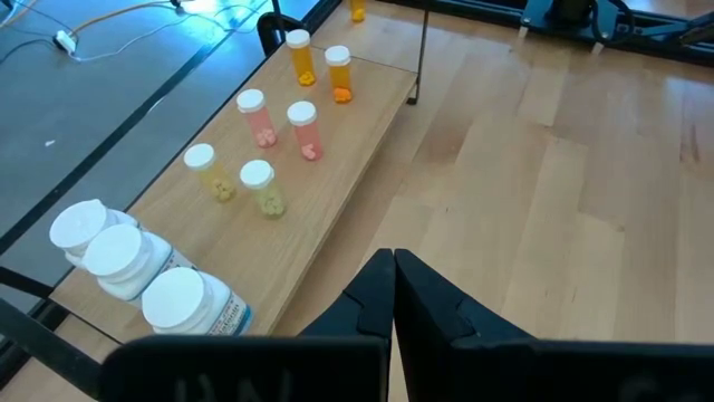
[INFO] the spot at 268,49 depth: 23 inches.
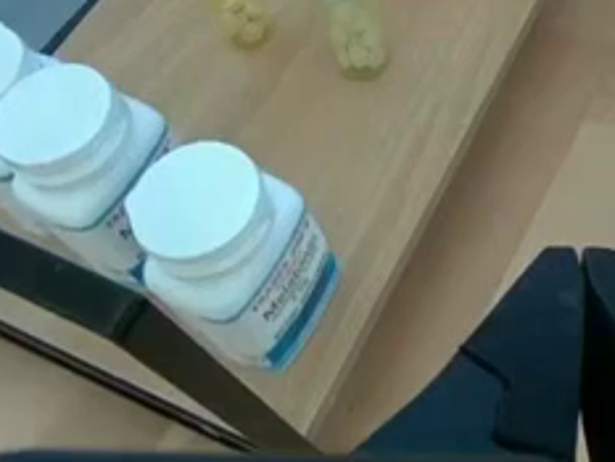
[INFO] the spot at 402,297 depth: 15 inches.
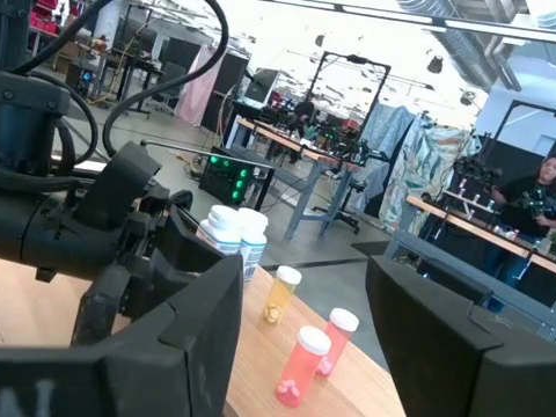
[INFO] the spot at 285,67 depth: 186 inches.
